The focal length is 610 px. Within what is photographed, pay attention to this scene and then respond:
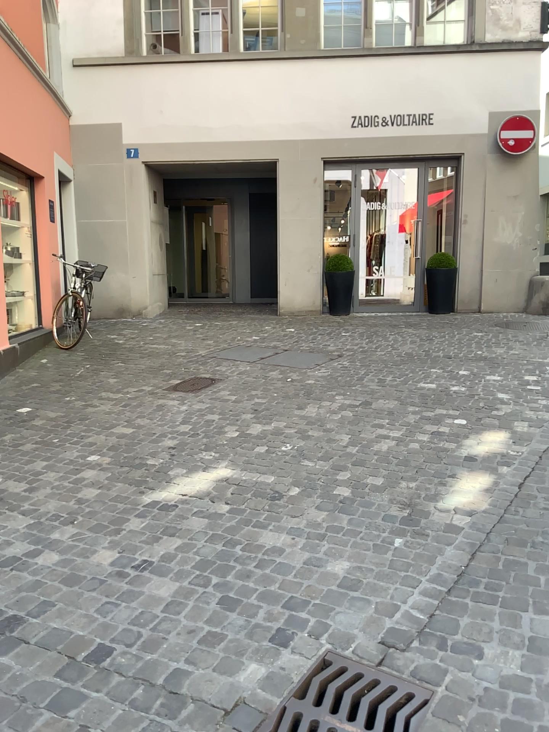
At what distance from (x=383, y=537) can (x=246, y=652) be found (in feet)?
3.04

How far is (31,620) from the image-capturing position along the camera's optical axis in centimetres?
224

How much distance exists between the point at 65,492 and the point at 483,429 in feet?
8.81

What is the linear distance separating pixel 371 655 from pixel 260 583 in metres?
0.57

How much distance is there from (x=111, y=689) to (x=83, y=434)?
258cm

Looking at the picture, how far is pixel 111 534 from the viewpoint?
2842 millimetres

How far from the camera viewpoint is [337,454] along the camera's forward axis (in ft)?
12.3

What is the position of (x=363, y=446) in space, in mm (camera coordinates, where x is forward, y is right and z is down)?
(3889, 557, 524)

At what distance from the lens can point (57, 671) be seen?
1967mm

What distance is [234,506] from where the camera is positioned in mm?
3100

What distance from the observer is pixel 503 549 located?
2604 mm

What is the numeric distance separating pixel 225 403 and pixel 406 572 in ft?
8.70

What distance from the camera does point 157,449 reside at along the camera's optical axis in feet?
13.0

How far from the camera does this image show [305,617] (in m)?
2.20

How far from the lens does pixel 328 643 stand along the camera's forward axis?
2072mm

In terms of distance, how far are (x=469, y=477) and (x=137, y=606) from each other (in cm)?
192

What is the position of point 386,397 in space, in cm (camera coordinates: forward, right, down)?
(486, 88, 27)

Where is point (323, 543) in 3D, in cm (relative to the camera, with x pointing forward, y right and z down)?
(271, 21, 80)
